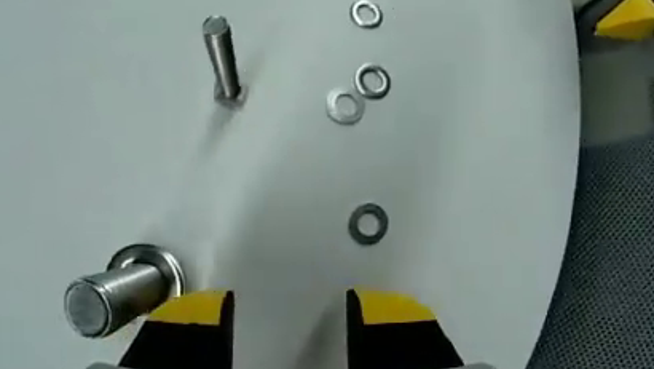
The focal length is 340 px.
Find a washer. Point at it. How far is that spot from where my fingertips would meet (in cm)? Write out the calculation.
Where the fingertips would meet: pixel (275, 273), depth ~ 12.4 cm
Washer: pixel (369, 210), depth ~ 15.5 cm
Ahead = object depth - fingertip depth = 15.5 - 12.4 = 3.1 cm
Right of the fingertips ~ 4.4 cm
Down from the fingertips ~ -1.9 cm
Straight-line distance = sqrt(ahead**2 + right**2 + down**2) = sqrt(3.1**2 + 4.4**2 + (-1.9)**2) = 5.7 cm
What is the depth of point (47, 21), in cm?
17.6
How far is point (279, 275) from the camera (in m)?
0.15
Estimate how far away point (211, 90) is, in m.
0.17
